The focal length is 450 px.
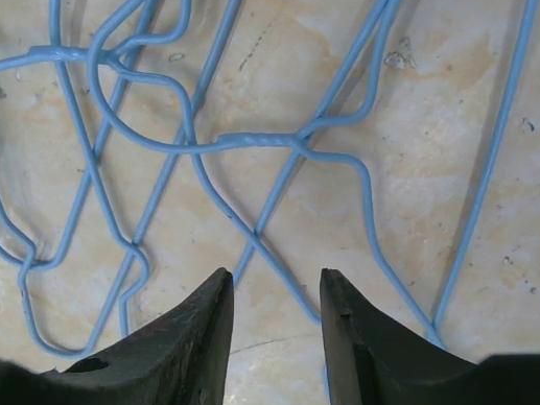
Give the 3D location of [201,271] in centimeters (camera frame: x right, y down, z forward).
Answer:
(-3.4, 3.5, 22.6)

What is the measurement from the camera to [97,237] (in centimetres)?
22.7

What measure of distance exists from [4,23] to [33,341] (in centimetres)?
17.0

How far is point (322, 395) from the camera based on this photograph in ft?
0.81

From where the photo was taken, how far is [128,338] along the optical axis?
90mm

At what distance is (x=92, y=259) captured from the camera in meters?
0.23

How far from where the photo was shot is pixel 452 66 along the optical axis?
0.551ft

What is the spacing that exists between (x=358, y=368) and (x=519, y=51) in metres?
0.14

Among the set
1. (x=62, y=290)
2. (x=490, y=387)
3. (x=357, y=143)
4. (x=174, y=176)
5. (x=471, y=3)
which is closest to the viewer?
(x=490, y=387)

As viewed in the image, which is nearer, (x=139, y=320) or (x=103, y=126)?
(x=103, y=126)

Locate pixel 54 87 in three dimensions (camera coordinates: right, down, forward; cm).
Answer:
(-9.2, -4.9, 19.8)

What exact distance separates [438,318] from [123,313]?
163 millimetres

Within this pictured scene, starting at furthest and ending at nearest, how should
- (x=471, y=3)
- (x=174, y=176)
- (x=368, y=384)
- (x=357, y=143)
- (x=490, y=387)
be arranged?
(x=174, y=176) → (x=357, y=143) → (x=471, y=3) → (x=368, y=384) → (x=490, y=387)

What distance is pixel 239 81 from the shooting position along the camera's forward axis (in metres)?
0.18

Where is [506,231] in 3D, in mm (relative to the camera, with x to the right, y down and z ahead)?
(103, 13, 191)

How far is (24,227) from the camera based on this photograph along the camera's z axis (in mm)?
232

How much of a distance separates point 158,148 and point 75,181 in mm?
51

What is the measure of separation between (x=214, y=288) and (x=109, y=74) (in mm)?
116

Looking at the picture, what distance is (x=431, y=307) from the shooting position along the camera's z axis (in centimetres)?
21.3

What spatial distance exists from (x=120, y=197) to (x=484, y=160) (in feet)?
0.53

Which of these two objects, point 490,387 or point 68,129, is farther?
point 68,129

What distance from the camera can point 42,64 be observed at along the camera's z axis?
0.638 feet

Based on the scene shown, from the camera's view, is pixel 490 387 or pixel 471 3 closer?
pixel 490 387
